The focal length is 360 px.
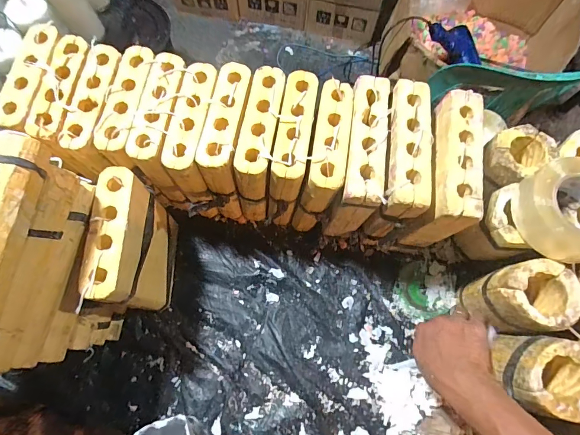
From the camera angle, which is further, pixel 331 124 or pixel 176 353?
pixel 176 353

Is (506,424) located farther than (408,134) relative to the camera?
No

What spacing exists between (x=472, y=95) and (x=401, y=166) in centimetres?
15.1

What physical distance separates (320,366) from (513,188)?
1.259 feet

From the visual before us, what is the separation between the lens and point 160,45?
130.2cm

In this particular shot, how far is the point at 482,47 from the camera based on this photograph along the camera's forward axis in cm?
111.9

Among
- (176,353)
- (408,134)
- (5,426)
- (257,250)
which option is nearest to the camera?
(408,134)

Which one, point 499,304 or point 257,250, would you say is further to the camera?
point 257,250

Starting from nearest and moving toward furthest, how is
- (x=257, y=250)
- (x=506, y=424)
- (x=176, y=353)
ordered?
(x=506, y=424) → (x=176, y=353) → (x=257, y=250)

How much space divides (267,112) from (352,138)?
0.116 metres

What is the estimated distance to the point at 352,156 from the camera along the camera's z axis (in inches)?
18.50

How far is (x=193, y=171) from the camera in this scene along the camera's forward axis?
1.563 ft

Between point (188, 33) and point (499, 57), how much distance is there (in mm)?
1260

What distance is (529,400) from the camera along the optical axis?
17.18 inches

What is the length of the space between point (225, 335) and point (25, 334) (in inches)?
11.10

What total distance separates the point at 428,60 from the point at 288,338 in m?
0.771

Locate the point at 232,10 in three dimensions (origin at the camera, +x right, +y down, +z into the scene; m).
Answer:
(-0.241, -0.866, 1.523)

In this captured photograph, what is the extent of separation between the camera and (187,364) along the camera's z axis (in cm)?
56.8

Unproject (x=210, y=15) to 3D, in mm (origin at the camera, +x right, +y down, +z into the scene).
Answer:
(-343, -866, 1557)

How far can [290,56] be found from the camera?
166.7cm

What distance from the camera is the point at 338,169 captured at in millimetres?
465

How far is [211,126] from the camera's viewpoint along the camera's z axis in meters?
0.473

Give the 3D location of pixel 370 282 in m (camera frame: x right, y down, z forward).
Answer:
(0.135, 0.109, 0.611)
